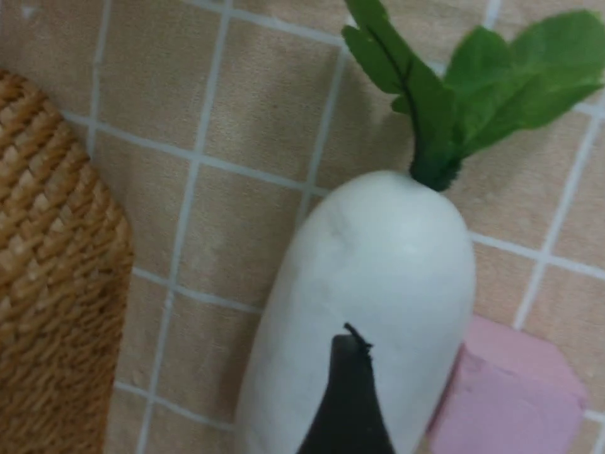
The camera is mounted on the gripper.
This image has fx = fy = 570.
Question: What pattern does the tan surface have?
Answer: A grid of pale lines

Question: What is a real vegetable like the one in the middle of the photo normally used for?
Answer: It is normally used as food, eaten raw, cooked or pickled.

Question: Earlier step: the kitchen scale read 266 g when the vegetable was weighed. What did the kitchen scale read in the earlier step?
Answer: 266 g

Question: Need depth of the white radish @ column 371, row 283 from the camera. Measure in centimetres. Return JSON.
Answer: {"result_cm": 14.4}

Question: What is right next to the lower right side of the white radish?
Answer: A pink block-like object is next to it.

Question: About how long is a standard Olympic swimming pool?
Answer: A standard Olympic swimming pool is 50 metres long.

